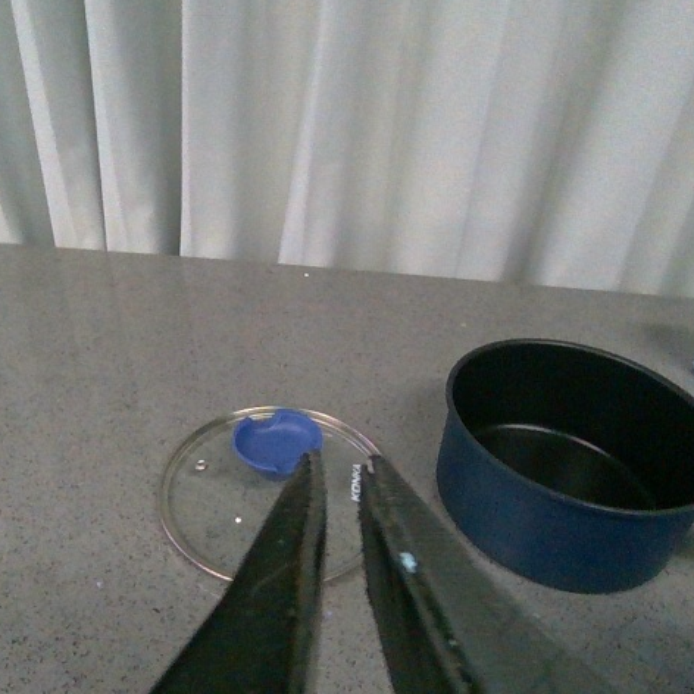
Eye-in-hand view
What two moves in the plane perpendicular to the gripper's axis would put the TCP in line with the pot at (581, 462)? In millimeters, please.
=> It's 224 millimeters to the right and 234 millimeters down.
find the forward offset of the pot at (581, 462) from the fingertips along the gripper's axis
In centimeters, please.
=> I'd say 27.2 centimeters.
